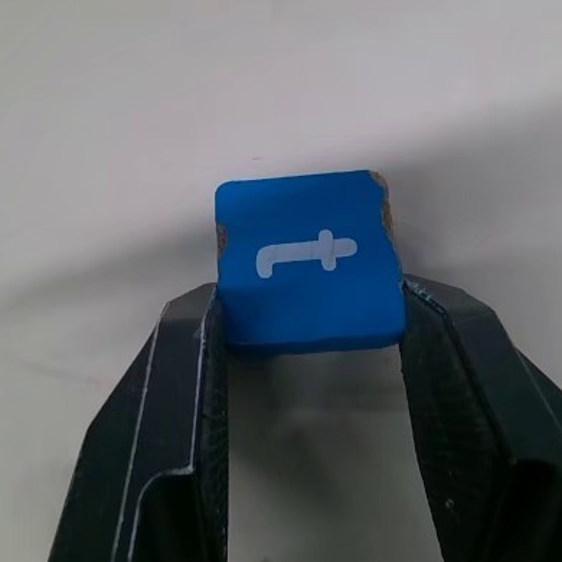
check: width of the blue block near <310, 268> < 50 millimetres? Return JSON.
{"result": true}
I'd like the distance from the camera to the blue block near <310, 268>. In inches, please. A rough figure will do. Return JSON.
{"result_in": 4}
